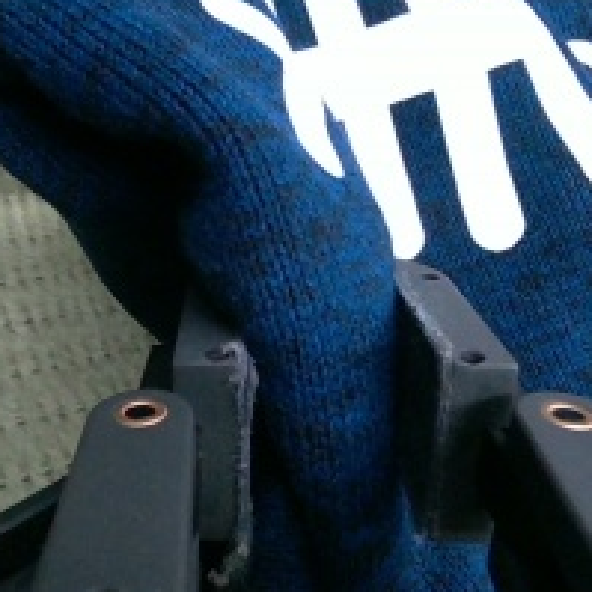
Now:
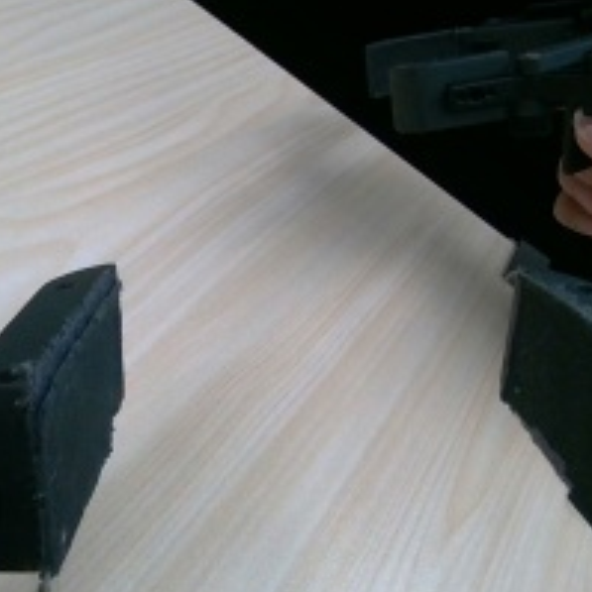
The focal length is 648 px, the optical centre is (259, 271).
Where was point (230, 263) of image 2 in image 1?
hidden
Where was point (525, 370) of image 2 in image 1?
on the gripper
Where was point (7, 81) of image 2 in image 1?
hidden
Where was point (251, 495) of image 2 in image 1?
hidden
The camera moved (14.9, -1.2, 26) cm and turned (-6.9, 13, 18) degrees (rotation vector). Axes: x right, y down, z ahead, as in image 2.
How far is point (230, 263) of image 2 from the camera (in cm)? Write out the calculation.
Same point in image 1: hidden, so can't triangulate
Estimated depth ≈ 26.8 cm
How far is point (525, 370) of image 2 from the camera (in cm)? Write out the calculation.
Same point in image 1: it moves with the camera, so can't triangulate
Estimated depth ≈ 9.5 cm
